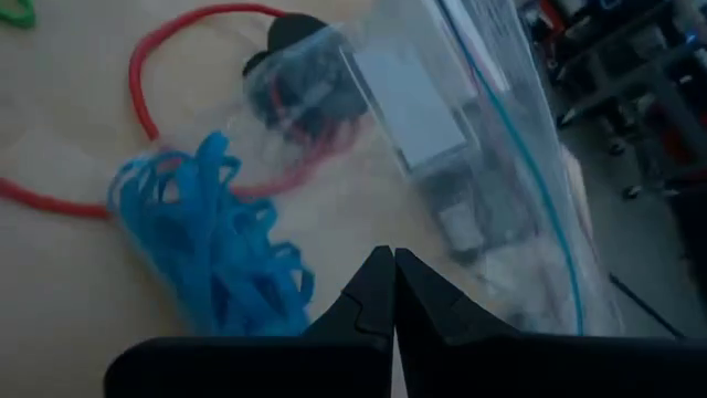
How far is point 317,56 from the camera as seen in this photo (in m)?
0.20

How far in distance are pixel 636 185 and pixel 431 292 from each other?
14.209ft

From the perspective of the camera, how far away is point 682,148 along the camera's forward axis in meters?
3.04

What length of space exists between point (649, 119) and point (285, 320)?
12.991 ft

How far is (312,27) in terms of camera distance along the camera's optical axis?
20.5 cm

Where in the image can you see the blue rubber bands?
[210, 245]

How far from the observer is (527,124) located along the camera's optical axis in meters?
0.24

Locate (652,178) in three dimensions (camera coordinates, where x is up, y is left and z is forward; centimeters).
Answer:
(21.2, -283.4, 340.6)

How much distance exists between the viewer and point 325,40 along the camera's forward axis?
0.21m

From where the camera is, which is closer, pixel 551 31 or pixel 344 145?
pixel 344 145

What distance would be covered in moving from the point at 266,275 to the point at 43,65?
4.90 inches

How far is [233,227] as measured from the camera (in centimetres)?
14.7

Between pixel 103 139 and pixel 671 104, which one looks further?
pixel 671 104

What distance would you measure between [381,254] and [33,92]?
0.15 meters

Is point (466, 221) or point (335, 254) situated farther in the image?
point (466, 221)

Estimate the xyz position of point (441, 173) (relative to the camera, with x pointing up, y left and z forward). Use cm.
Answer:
(1.9, -5.8, 24.7)

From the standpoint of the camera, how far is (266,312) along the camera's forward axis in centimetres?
13.6

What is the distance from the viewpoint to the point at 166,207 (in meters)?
0.14
